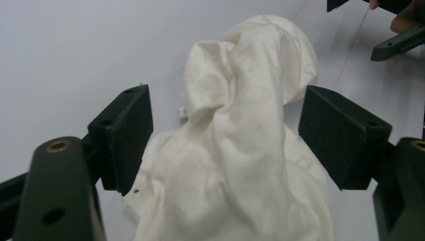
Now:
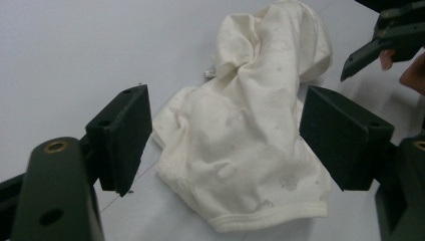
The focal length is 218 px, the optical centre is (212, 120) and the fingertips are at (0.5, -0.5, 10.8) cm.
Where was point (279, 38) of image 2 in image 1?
[255, 83]
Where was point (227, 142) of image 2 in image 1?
[207, 221]
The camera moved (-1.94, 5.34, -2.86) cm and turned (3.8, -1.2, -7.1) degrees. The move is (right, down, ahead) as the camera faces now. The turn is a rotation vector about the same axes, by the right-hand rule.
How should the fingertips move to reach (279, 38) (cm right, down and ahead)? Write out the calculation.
Same point in image 1: (255, 83)
Lens distortion: small
With the camera's turn undone = (255, 83) rotated by (-3.8, 1.2, 7.1) degrees = (263, 103)
Parallax in y = 103 - 38 = 65 px
Pixels from centre = 103 - 120 = -17 px
Depth = (focal length * move down - pixels from centre * move ahead) / parallax = (218 * 5.34 - (-17) * (-2.86)) / 65 = (1164.12 - 48.62) / 65 = 1115.5 / 65 = 17.2 cm
Right of the camera = (x - centre x) * depth / focal length = (279 - 212) * 17.2 / 218 = 5.3 cm
Down from the camera = (y - centre y) * depth / focal length = (38 - 120) * 17.2 / 218 = -6.5 cm
Offset = (right, down, depth) - fingertips = (5.3, -6.5, 17.2) - (0.5, -0.5, 10.8) = (4.8, -6.0, 6.4) cm
Between the fingers? no
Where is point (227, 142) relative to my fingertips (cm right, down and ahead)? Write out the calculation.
Same point in image 1: (207, 221)
Lens distortion: small
With the camera's turn undone = (207, 221) rotated by (-3.8, 1.2, 7.1) degrees = (198, 238)
Parallax in y = 238 - 142 = 96 px
Pixels from centre = 238 - 120 = 118 px
Depth = (focal length * move down - pixels from centre * move ahead) / parallax = (218 * 5.34 - 118 * (-2.86)) / 96 = (1164.12 - (-337.48)) / 96 = 1501.6 / 96 = 15.6 cm
Right of the camera = (x - centre x) * depth / focal length = (227 - 212) * 15.6 / 218 = 1.1 cm
Down from the camera = (y - centre y) * depth / focal length = (142 - 120) * 15.6 / 218 = 1.6 cm
Offset = (right, down, depth) - fingertips = (1.1, 1.6, 15.6) - (0.5, -0.5, 10.8) = (0.6, 2.1, 4.8) cm
Between the fingers? no
